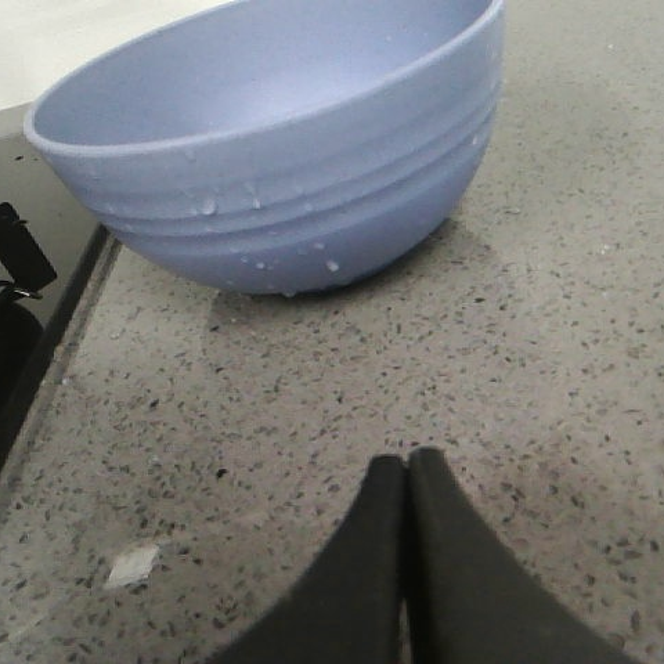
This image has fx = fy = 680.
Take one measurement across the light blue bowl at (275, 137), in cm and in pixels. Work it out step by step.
Real size ≈ 12.1 cm
Edge pixels: (35, 147), (486, 147)
Size in the image = 486 - 35 = 451 px
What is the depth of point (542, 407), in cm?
16.9
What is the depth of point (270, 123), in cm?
15.2
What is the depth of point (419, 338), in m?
0.20
